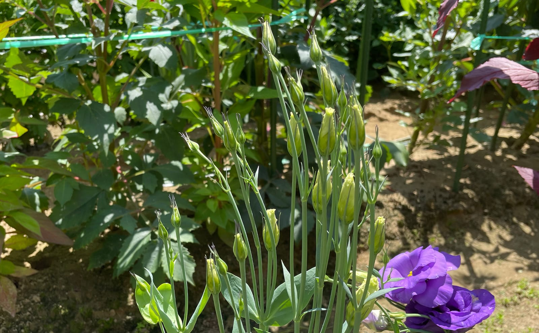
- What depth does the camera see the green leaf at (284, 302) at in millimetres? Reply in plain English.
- Estimated at 437 mm.
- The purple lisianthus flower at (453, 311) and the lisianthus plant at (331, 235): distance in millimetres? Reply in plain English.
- ~127 mm
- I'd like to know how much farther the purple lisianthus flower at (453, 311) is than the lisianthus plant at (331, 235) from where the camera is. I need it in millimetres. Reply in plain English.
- Roughly 65 mm farther from the camera.
